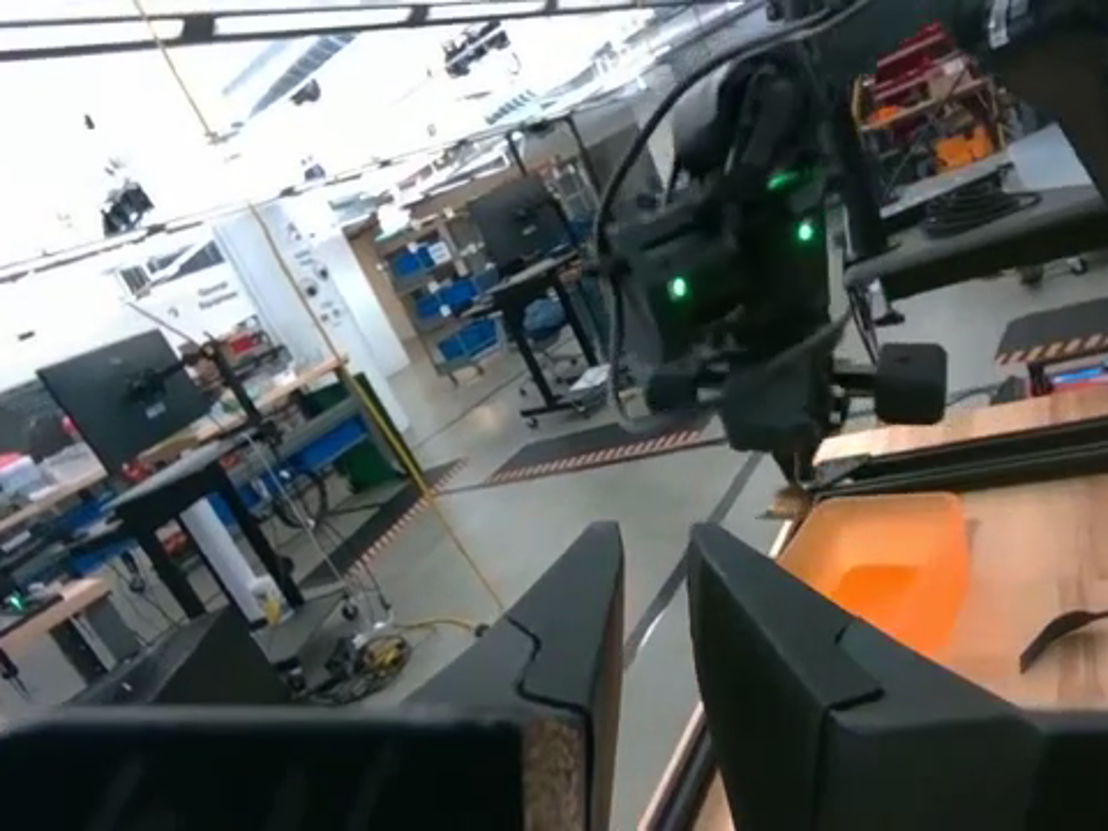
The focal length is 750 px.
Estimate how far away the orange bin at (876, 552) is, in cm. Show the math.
Physical size ≈ 13.9 cm
Opposite edges: (819, 504), (966, 591)
Apparent size = √((966 - 819)² + (591 - 504)²) = 171 px
Distance = focal length · physical size / apparent size = 750 · 13.9 / 171 = 61.0 cm
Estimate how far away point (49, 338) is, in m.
4.56
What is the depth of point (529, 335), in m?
5.25
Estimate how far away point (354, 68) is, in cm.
534.5
